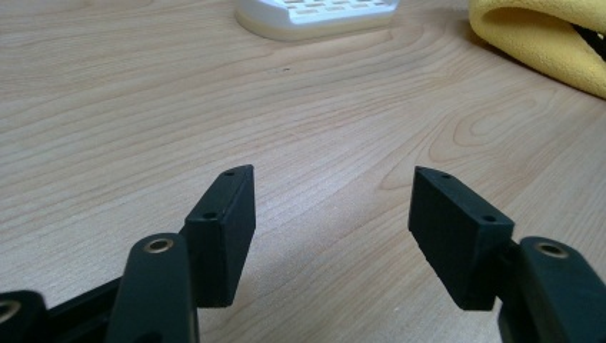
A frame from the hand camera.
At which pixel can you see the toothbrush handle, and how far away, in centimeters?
I don't see the toothbrush handle anywhere in the frame.
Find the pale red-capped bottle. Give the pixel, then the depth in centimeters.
I don't see the pale red-capped bottle anywhere in the frame.
